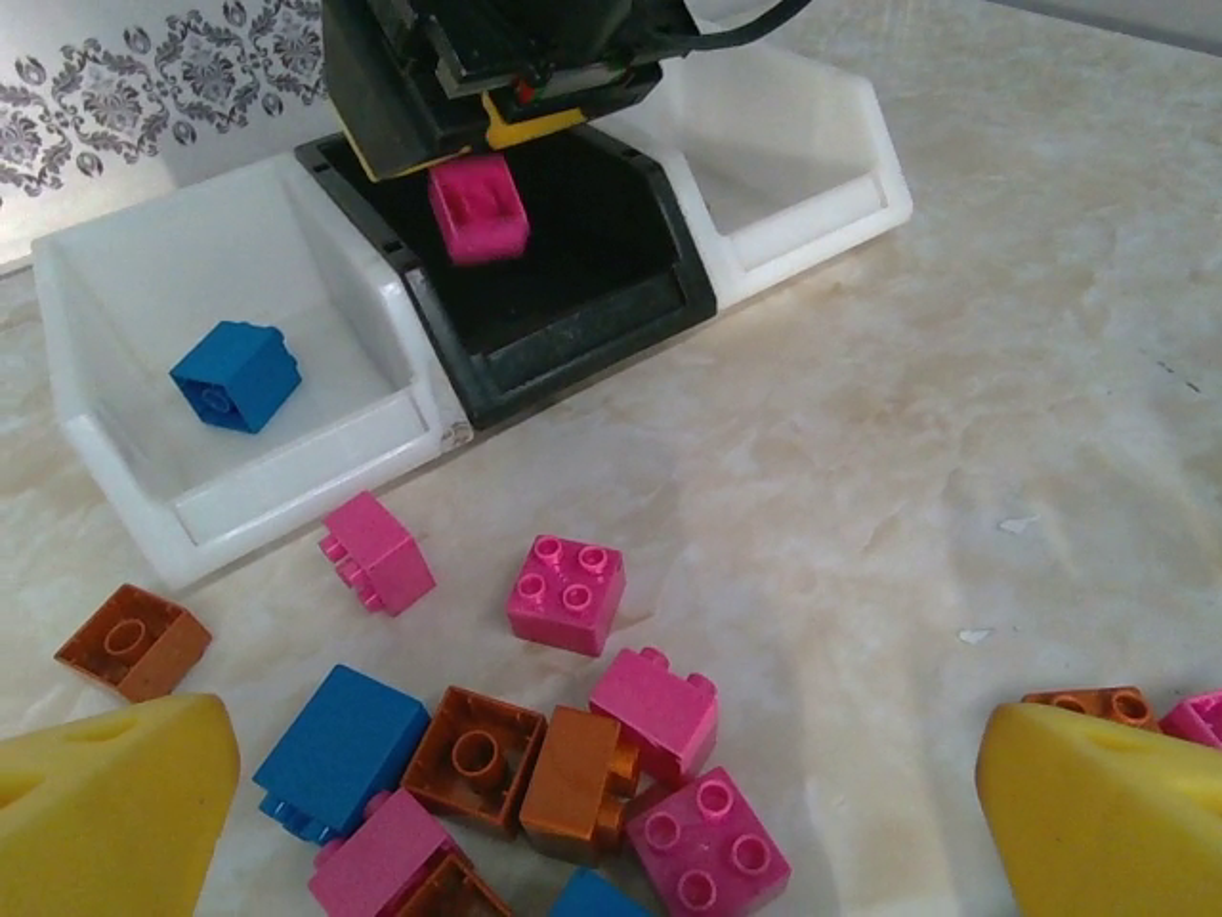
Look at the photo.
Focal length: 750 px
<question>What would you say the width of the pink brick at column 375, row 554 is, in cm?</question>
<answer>2.7 centimetres</answer>
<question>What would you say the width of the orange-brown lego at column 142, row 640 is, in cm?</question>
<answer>3.7 centimetres</answer>
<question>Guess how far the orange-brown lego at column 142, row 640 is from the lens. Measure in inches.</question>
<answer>9.8 inches</answer>
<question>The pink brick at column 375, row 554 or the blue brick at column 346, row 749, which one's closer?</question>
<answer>the blue brick</answer>
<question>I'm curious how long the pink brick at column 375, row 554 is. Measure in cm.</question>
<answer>4.2 centimetres</answer>
